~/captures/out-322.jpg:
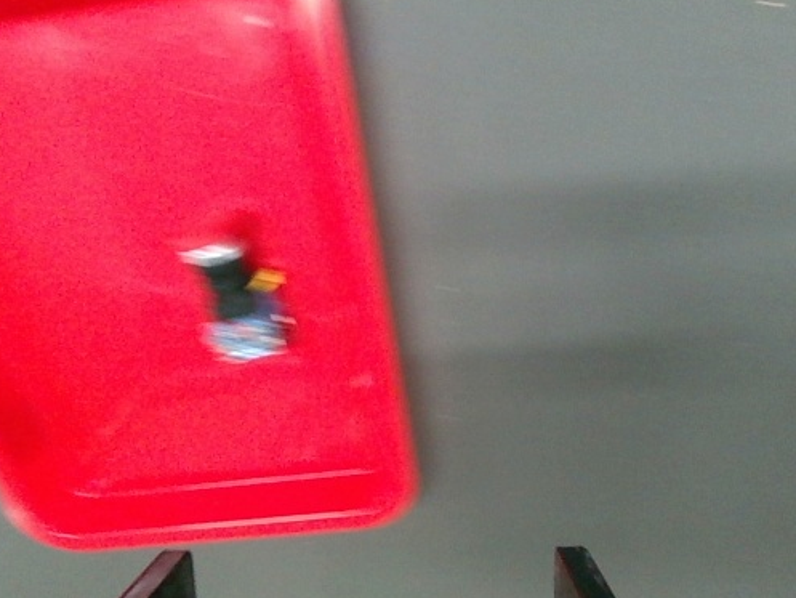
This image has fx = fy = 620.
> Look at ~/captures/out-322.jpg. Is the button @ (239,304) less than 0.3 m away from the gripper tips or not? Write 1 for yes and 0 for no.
1
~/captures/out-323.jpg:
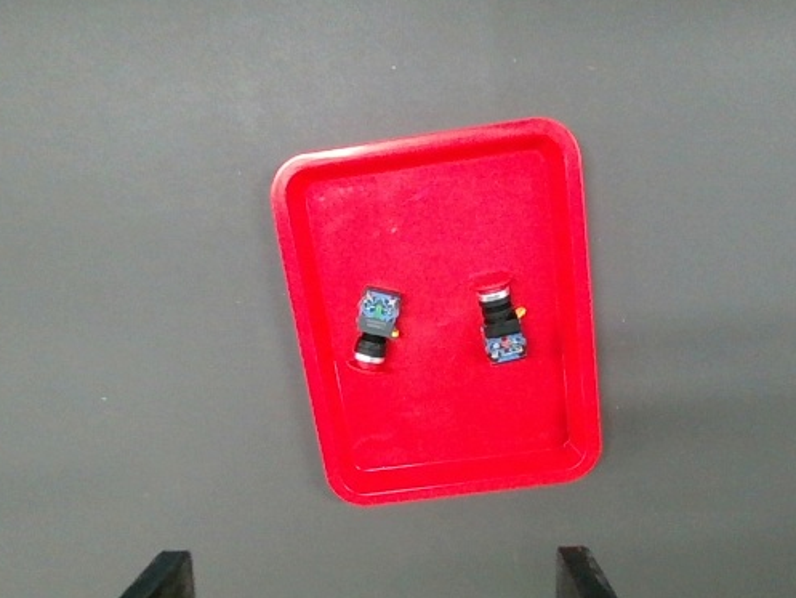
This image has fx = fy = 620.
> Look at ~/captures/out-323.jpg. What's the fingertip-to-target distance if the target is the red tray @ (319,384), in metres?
0.427 m in a straight line.
